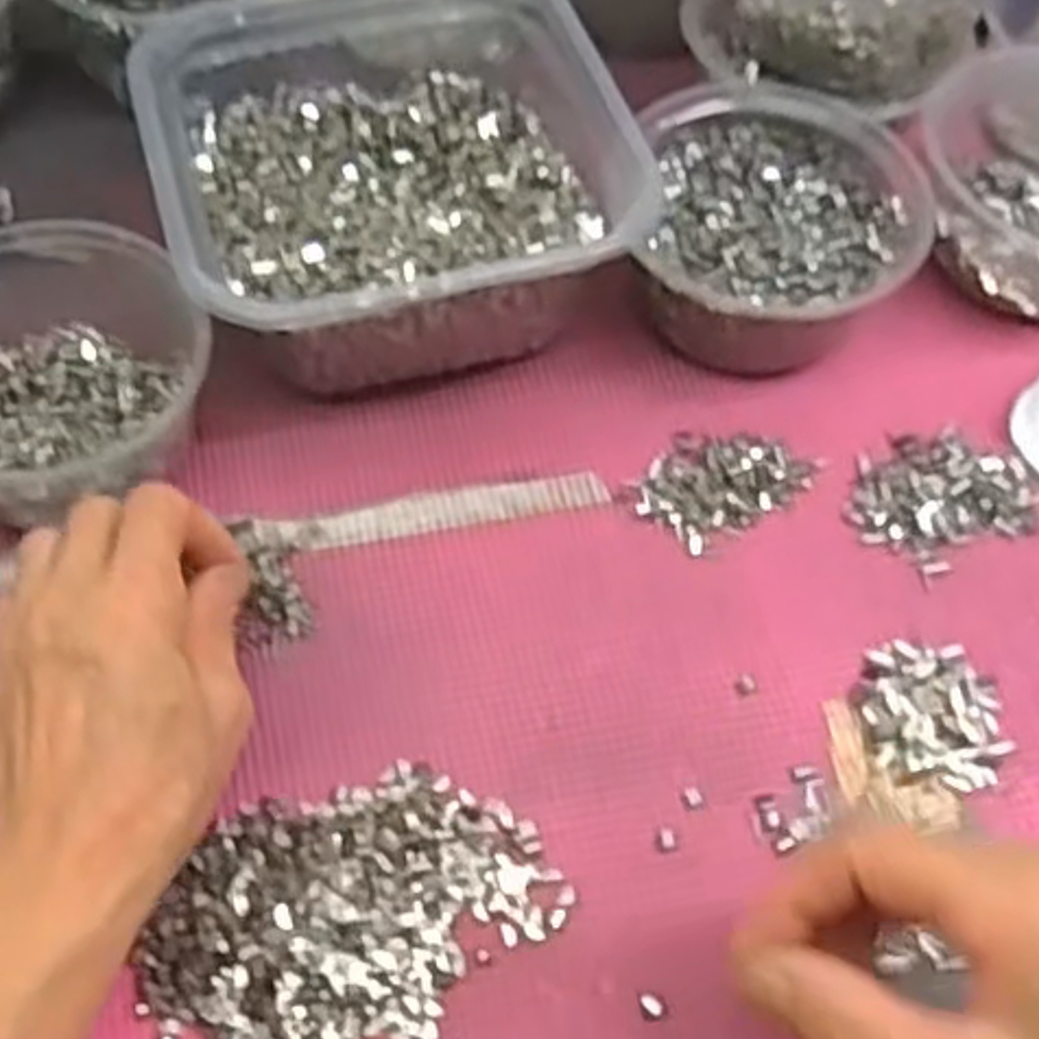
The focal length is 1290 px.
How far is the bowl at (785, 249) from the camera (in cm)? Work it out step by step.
Edges: (634, 250), (932, 249)
Actual size ≈ 11.6 cm
Size in pixels = sqrt((932 - 634)^2 + (250 - 249)^2) = 298 px
Depth = focal length * actual size / size in pixels = 1290 * 11.6 / 298 = 50.2 cm
